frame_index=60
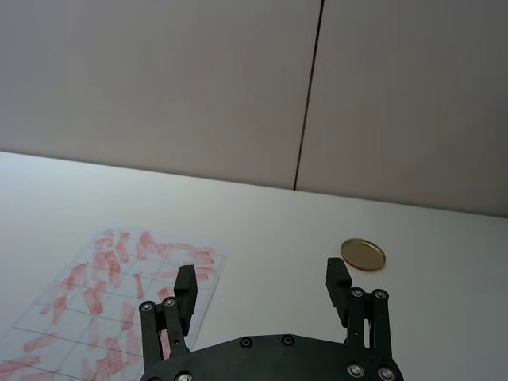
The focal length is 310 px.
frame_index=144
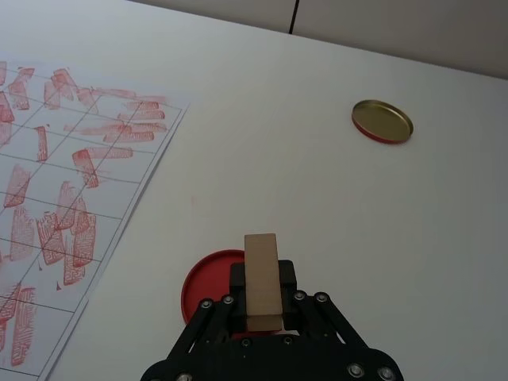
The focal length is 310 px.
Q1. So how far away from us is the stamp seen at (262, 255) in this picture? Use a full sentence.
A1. From the lens, the stamp seen at (262, 255) is about 0.17 metres away.

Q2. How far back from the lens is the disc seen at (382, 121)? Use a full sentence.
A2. The distance between the lens and the disc seen at (382, 121) is 0.32 metres.

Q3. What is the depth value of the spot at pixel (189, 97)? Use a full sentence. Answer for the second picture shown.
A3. From where the picture was taken, the spot at pixel (189, 97) is about 0.31 metres away.

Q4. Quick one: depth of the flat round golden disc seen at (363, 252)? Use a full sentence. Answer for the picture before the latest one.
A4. The flat round golden disc seen at (363, 252) has a depth from the camera of 0.46 metres.

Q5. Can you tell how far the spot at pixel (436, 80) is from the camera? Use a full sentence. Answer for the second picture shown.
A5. The distance from the camera to the spot at pixel (436, 80) is 0.38 metres.

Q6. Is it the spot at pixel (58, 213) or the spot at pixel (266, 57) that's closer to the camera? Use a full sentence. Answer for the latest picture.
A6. Checking the spot at pixel (58, 213) against the spot at pixel (266, 57), the one with less depth is the spot at pixel (58, 213).

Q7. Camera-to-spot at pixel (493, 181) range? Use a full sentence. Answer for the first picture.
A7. The camera is separated from the spot at pixel (493, 181) by 0.53 metres.

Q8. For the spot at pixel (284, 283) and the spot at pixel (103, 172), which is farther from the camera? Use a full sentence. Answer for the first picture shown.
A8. Comparing the spot at pixel (103, 172) and the spot at pixel (284, 283), the more distant object is the spot at pixel (103, 172).

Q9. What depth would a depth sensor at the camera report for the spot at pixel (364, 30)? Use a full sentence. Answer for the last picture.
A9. The spot at pixel (364, 30) is at a depth of 0.40 metres.

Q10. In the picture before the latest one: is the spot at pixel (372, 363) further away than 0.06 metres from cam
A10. yep

